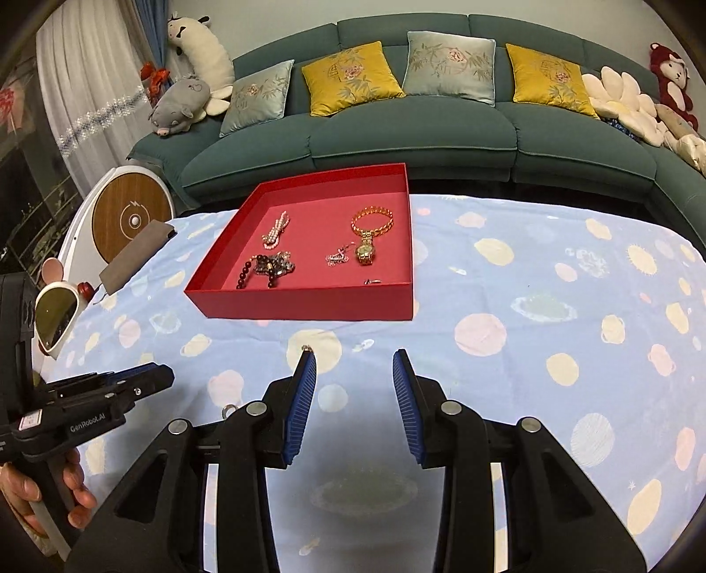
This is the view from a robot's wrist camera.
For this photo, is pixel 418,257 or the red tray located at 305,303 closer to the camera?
That would be the red tray located at 305,303.

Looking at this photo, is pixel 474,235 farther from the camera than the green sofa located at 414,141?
no

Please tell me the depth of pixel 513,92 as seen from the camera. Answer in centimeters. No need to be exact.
85 cm from the camera.

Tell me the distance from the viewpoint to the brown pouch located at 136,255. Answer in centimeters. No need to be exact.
It's 44 cm away.

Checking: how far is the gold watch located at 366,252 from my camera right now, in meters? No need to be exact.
The depth is 0.30 m.

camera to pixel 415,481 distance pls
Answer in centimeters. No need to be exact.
Looks like 15 cm.

